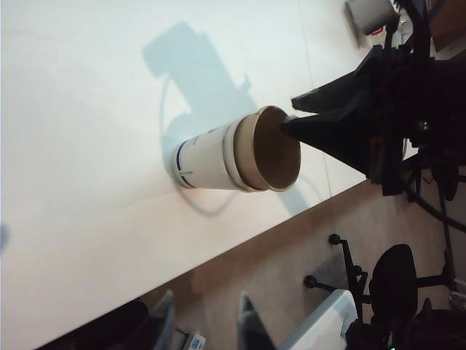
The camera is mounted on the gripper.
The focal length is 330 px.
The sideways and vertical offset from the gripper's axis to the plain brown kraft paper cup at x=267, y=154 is 0.035 m to the right and 0.060 m down.
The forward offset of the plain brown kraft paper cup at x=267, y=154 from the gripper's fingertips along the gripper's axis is 0.231 m.
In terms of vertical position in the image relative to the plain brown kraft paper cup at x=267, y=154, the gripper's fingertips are further down.
